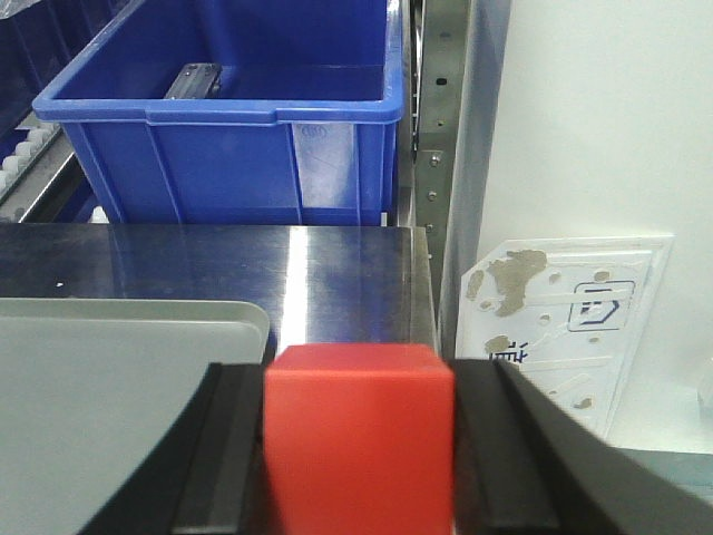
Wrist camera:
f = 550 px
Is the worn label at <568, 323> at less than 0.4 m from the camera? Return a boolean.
False

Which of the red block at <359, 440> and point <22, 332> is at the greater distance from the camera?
Point <22, 332>

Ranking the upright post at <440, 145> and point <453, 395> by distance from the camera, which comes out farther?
The upright post at <440, 145>

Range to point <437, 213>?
0.740 m

